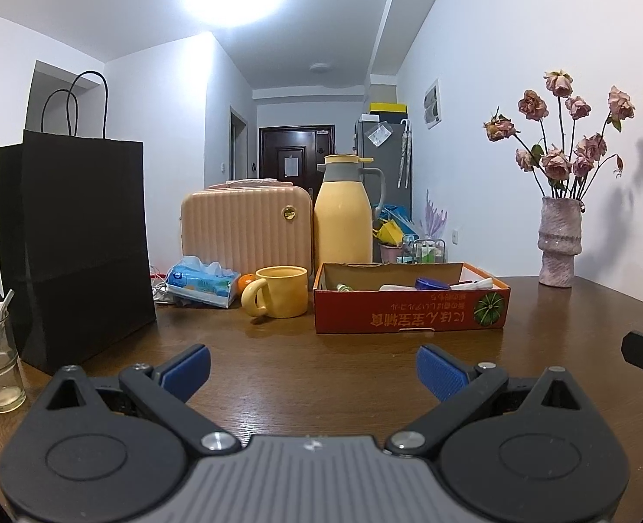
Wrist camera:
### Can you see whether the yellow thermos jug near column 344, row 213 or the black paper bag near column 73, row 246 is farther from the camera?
The yellow thermos jug.

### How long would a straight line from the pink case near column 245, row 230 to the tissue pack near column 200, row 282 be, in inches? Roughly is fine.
6 in.

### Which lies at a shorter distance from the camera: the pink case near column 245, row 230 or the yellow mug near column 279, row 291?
The yellow mug.

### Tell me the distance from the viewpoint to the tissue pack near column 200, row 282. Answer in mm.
601 mm.

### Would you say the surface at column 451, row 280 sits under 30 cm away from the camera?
No.

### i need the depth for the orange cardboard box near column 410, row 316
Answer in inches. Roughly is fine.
19 in.

